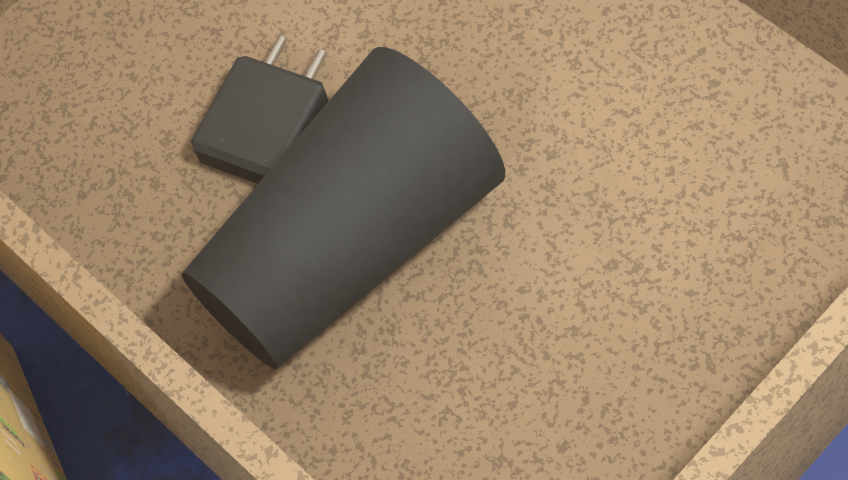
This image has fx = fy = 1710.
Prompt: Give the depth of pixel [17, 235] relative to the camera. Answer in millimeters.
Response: 570 mm

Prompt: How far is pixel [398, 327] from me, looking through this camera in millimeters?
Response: 667 mm

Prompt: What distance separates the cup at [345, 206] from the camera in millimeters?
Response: 621 mm

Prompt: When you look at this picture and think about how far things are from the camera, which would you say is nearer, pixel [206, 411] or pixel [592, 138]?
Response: pixel [206, 411]

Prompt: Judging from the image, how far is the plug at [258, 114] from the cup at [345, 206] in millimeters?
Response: 93 mm

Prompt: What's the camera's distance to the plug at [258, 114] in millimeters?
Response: 695 mm

